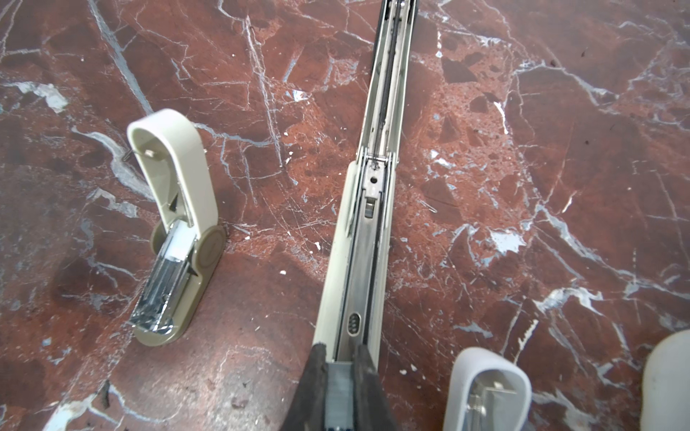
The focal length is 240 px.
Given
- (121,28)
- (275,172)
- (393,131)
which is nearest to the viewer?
(393,131)

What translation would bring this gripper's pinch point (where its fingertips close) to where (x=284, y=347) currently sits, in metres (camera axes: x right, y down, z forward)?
(-0.028, 0.017, 0.041)

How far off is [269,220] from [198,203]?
0.047 meters

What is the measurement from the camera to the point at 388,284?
5.75 inches

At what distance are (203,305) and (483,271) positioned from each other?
16.9cm

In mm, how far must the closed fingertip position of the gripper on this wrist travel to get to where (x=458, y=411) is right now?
56

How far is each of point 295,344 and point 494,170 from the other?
0.169 m

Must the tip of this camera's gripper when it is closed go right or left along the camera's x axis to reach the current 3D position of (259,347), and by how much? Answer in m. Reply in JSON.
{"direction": "left", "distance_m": 0.041}

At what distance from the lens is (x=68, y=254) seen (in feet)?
0.486

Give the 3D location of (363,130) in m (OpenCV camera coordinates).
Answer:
(0.016, -0.048, 0.146)

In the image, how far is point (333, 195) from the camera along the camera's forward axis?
16.2 centimetres

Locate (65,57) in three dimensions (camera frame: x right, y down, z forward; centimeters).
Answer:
(-21.5, -12.0, 19.3)

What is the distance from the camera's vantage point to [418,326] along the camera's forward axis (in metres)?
0.140

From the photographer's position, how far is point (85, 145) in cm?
17.0

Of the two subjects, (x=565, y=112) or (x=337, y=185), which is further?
(x=565, y=112)

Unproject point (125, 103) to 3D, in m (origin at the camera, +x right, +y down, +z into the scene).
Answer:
(-0.157, -0.079, 0.181)

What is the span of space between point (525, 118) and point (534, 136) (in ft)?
0.050

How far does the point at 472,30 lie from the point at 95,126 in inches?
12.05

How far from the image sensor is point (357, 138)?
0.576ft

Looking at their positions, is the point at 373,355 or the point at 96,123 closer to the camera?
the point at 373,355

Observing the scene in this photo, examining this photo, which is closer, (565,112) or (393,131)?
(393,131)

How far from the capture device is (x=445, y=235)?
0.511ft

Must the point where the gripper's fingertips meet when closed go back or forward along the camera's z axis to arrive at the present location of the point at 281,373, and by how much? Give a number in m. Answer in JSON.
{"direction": "forward", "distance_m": 0.037}

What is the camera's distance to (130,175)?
164 millimetres

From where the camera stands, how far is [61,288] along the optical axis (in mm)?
142

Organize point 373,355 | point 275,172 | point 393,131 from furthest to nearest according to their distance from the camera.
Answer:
1. point 275,172
2. point 393,131
3. point 373,355

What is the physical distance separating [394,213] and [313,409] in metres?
0.117
